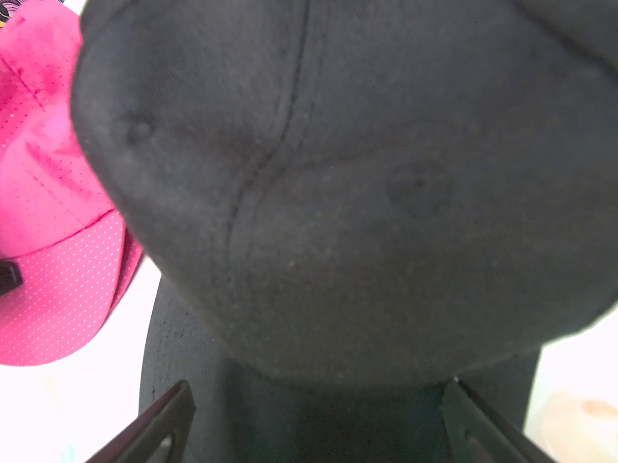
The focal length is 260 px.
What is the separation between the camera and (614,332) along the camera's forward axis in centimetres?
11.3

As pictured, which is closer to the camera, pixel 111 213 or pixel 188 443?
pixel 188 443

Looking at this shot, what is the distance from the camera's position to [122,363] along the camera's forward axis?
16.4 cm

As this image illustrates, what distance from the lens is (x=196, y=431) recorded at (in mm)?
119

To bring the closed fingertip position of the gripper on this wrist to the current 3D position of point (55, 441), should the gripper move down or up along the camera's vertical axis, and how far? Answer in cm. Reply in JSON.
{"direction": "down", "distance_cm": 6.3}

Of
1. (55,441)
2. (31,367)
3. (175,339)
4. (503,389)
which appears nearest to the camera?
(503,389)

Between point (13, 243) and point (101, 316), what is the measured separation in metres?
0.08

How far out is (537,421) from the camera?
4.22 inches

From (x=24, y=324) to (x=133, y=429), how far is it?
0.611ft

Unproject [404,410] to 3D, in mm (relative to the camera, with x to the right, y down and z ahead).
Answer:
(41, 71, 106)

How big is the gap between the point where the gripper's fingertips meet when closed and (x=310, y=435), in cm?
3.7

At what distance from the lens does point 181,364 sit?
0.12 metres

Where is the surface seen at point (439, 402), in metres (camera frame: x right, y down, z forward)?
(0.054, 0.066, 0.103)

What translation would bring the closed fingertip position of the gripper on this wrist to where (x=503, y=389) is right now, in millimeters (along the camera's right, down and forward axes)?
(78, 7, 10)

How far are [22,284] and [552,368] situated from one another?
0.32 metres

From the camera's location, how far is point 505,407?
0.335ft

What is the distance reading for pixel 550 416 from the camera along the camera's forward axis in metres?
0.11

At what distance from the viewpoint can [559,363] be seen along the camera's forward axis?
113mm

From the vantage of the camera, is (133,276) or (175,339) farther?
(133,276)

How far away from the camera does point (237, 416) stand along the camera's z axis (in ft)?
0.39

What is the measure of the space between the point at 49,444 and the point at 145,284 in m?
0.10

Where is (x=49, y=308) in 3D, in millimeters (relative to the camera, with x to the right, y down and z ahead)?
(-177, 49, 181)

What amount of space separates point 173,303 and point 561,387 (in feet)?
0.62

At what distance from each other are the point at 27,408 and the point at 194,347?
0.14 metres

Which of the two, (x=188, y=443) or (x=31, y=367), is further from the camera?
(x=31, y=367)

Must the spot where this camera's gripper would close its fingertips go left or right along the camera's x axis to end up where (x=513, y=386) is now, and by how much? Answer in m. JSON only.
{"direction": "right", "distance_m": 0.083}

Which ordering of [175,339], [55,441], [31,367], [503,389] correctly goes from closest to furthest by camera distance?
[503,389] < [175,339] < [55,441] < [31,367]
